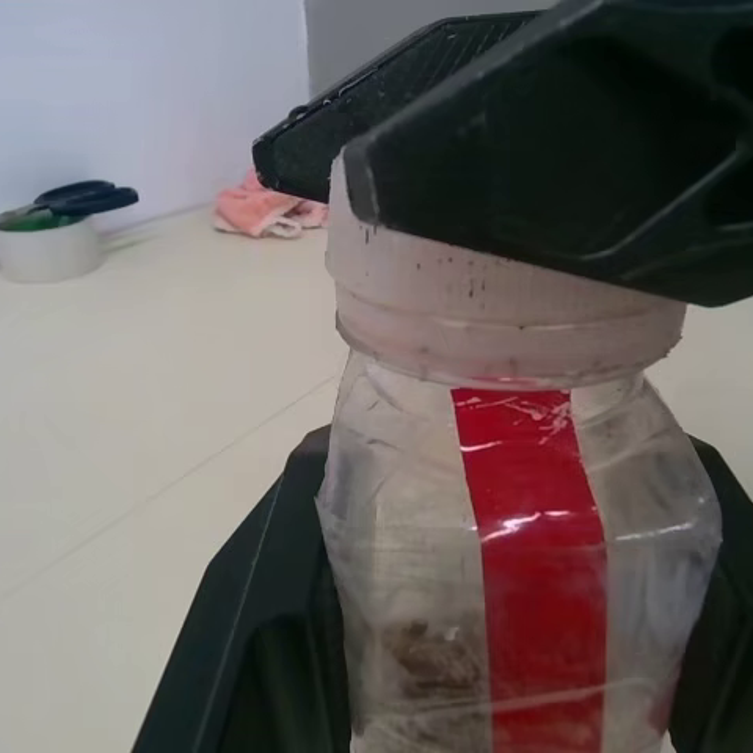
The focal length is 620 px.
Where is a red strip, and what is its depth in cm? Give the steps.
Pixel: (537, 596)
Edge pixels: (485, 575), (605, 561)
Apparent span = sqrt((605 - 485)^2 + (575 - 561)^2) = 121 px
True span: about 1.1 cm
Distance = focal length * true span / apparent span = 620 * 1.1 / 121 = 5.6 cm
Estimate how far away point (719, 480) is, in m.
0.072
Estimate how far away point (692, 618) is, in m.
0.062
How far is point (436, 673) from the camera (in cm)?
6.1
